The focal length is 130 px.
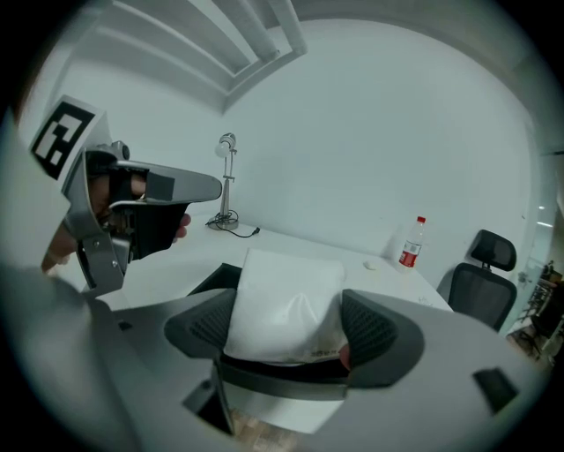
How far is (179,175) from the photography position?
9.2cm

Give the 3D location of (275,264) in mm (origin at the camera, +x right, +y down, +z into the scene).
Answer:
(-7, 28, 91)

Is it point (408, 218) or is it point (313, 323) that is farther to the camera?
point (408, 218)

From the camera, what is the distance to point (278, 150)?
629mm

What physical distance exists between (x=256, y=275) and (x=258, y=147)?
748 millimetres

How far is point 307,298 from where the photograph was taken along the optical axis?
0.253 ft

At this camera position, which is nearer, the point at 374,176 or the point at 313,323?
the point at 313,323

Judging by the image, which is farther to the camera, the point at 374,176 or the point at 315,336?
the point at 374,176

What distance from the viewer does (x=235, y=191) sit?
2.481ft

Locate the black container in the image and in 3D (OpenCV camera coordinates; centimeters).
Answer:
[209, 282], at (-9.9, 7.4, 15.1)

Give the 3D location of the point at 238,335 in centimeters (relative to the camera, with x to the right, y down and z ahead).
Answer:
(-2.9, 6.7, 6.5)

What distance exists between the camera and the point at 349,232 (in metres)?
0.584

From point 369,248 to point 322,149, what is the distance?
20.20 inches

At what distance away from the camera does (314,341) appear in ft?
0.217

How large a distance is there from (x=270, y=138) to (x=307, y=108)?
250 mm

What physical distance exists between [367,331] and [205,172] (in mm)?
974

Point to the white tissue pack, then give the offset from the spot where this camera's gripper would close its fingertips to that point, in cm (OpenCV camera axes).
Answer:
[284, 296], offset (0.6, -0.9, -3.0)

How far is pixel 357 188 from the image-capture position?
1.771ft

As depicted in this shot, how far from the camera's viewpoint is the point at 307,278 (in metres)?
0.085
